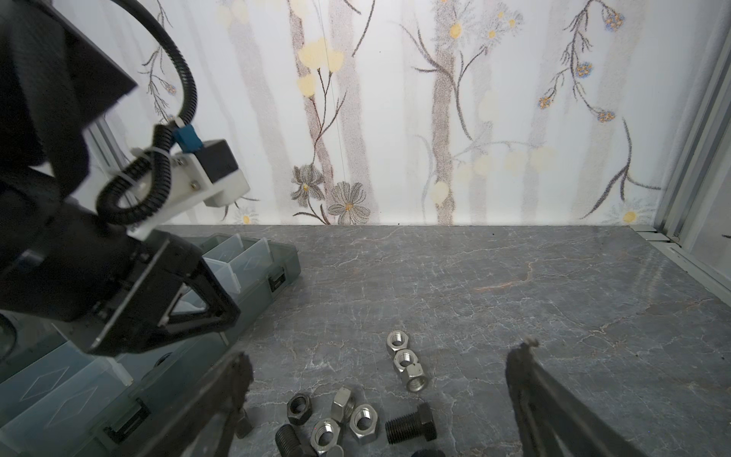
Which horizontal and vertical shift centers the end effector on the black bolt at (x=415, y=424)?
A. left: 1 inch, up: 6 inches
B. right: 1 inch, down: 6 inches
C. left: 1 inch, down: 6 inches
D. right: 1 inch, up: 6 inches
Answer:
B
Give the end-effector-frame move to the black nut at (x=300, y=403), all three parts.
A. left: 3 inches, down: 7 inches, forward: 4 inches
B. right: 3 inches, up: 7 inches, forward: 4 inches
C. left: 3 inches, up: 7 inches, forward: 4 inches
D. right: 3 inches, down: 7 inches, forward: 4 inches
Answer:
A
What is the remaining forward travel for the fingers to reach the black bolt at (x=415, y=424)?
A. 2 inches
B. 7 inches
C. 5 inches
D. 3 inches
Answer:
A
